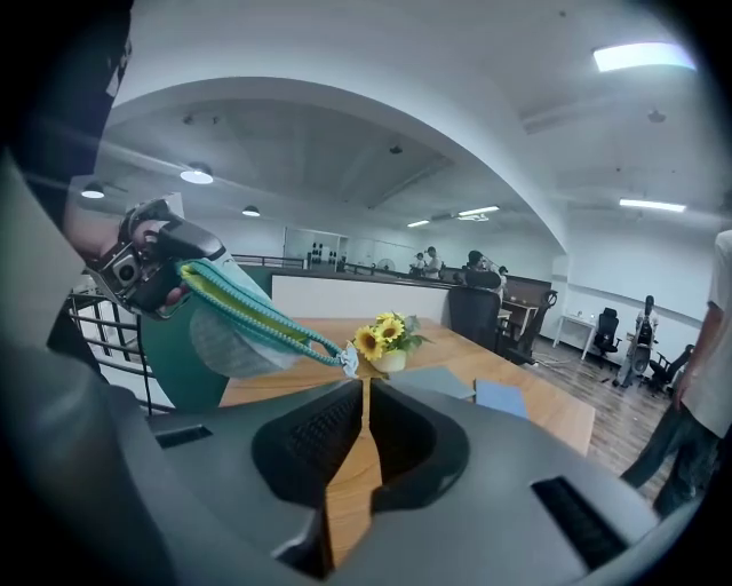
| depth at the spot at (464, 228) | 487 centimeters |
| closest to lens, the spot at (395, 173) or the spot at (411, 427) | The spot at (411, 427) |
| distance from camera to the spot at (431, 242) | 514 centimeters |
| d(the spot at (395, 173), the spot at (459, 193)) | 160 centimeters |
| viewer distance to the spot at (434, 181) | 314 centimeters |
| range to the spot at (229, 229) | 341 centimeters |
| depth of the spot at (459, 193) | 341 centimeters |
